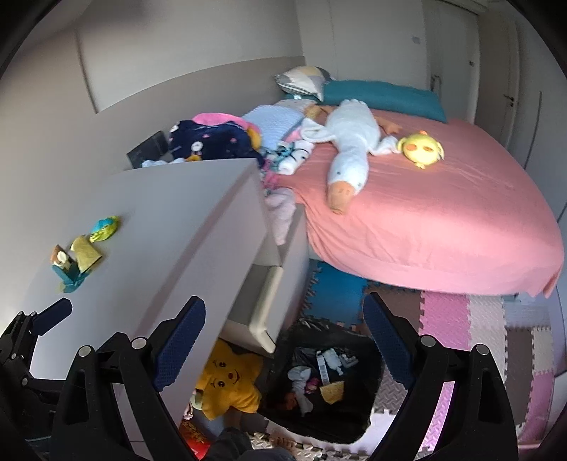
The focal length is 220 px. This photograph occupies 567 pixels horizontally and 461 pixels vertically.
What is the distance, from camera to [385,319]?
8.4cm

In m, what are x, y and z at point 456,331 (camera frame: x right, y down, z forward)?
(0.787, 0.419, 0.689)

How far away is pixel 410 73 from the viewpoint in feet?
5.628

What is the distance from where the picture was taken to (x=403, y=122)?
1.165m

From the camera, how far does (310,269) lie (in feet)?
3.461

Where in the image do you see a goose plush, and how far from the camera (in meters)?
(348,152), 0.723 meters

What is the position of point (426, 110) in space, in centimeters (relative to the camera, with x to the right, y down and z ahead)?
(113.1, -102.3, 122.5)

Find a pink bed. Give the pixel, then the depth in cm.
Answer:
(443,199), 63.2 cm

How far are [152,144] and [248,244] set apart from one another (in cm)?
55.7

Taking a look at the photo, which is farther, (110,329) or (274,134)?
(274,134)

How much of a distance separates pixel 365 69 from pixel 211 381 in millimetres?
3097

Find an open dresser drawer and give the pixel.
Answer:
[284, 283]

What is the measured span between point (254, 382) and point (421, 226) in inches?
33.96

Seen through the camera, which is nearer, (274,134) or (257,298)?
(257,298)

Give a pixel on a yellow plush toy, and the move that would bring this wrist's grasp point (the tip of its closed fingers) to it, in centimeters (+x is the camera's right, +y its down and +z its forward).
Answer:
[228, 379], offset (-20.5, 48.2, 53.4)

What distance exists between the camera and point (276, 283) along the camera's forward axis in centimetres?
56.2

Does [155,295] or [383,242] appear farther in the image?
[383,242]

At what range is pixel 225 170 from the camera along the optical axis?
14.08 inches

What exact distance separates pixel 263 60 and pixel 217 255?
1542mm

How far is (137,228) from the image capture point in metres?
0.289

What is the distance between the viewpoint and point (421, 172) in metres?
0.752
